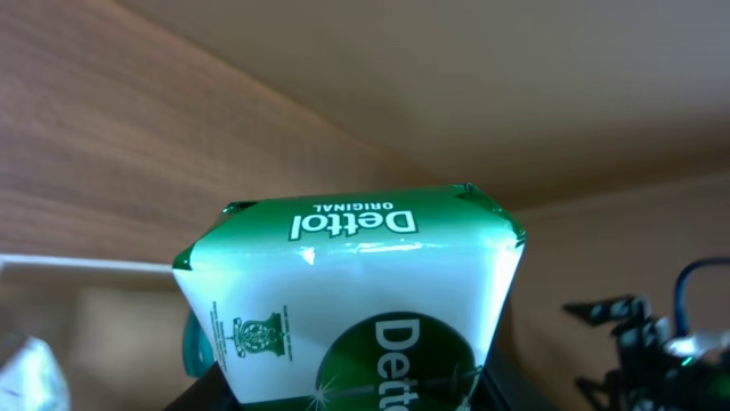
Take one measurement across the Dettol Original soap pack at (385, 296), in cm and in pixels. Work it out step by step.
True span ≈ 5.2 cm
Opposite edges: (186, 296), (507, 296)
Span in the image = 507 − 186 = 321 px
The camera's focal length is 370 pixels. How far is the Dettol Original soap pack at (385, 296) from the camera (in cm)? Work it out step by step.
Distance = focal length × true span ÷ span in the image = 370 × 5.2 ÷ 321 = 6.0 cm
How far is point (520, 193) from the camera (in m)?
0.821
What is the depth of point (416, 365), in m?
0.064
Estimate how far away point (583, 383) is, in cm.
46.0
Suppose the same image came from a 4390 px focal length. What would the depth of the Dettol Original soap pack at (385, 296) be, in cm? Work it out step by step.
Distance = focal length × true span ÷ span in the image = 4390 × 5.2 ÷ 321 = 71.1 cm
